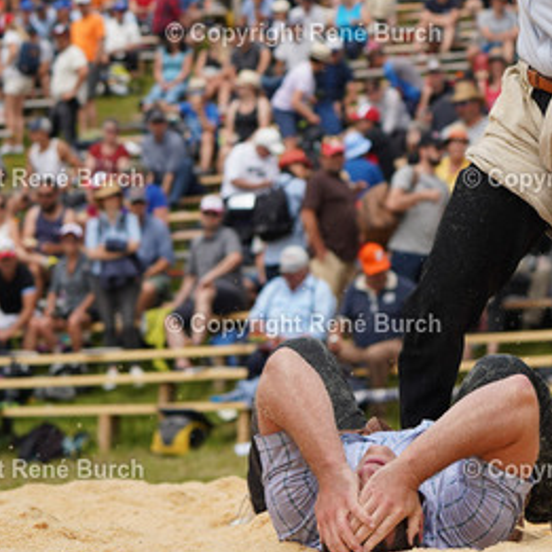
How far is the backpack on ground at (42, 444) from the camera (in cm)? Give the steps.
Edge pixels: (14, 443), (64, 443)
Physical span ~ 35.0 cm
Span in pixels = 64 - 14 = 50 px
Focal length ~ 1600 px
Depth = focal length * physical span / span in pixels = 1600 * 35.0 / 50 = 1120.0 cm
